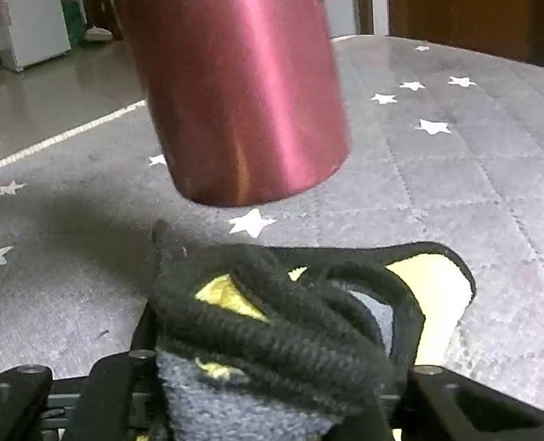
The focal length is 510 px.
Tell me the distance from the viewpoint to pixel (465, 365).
16.2cm.
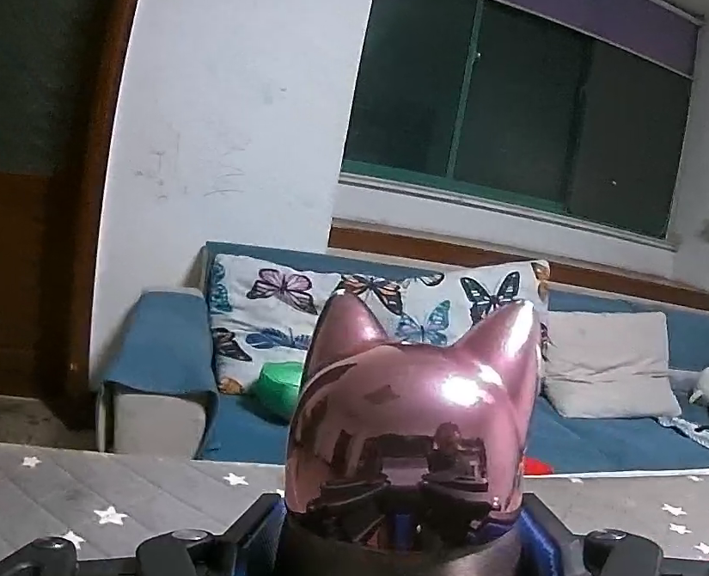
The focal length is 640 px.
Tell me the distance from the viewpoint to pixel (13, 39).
199.3cm.
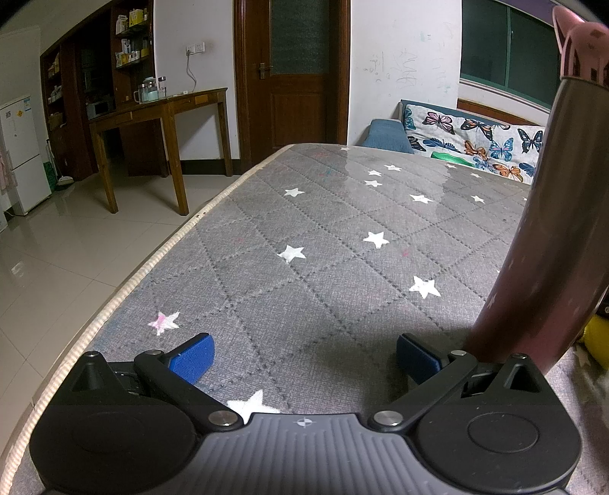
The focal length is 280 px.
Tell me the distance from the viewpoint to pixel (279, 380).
13.6cm.
